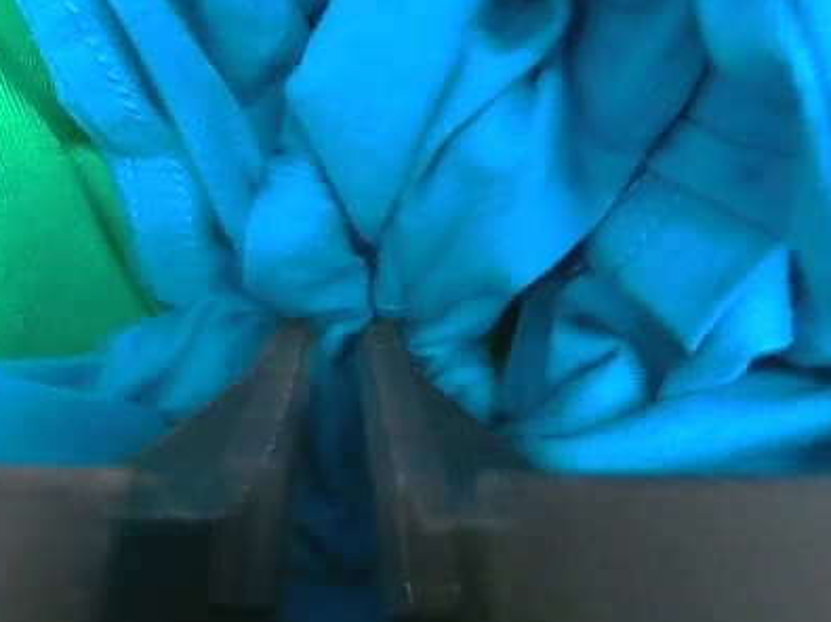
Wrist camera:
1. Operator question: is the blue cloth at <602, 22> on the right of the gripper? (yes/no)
Yes
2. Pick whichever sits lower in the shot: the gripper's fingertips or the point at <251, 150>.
The gripper's fingertips
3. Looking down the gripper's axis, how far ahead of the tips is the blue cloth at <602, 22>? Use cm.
0.6 cm
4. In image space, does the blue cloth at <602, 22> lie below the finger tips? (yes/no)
No
